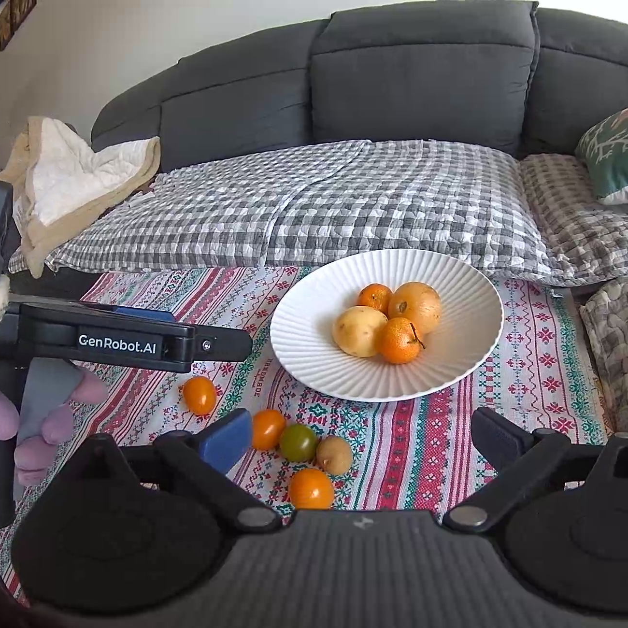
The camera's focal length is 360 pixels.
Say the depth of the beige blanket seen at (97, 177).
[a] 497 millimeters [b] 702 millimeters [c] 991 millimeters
[c]
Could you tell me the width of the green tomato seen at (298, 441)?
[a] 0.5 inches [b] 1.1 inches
[b]
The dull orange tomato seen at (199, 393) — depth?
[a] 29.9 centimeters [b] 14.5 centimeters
[a]
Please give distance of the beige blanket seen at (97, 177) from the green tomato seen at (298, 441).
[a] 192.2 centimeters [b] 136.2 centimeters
[b]
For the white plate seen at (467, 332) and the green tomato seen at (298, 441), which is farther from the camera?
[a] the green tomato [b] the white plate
[b]
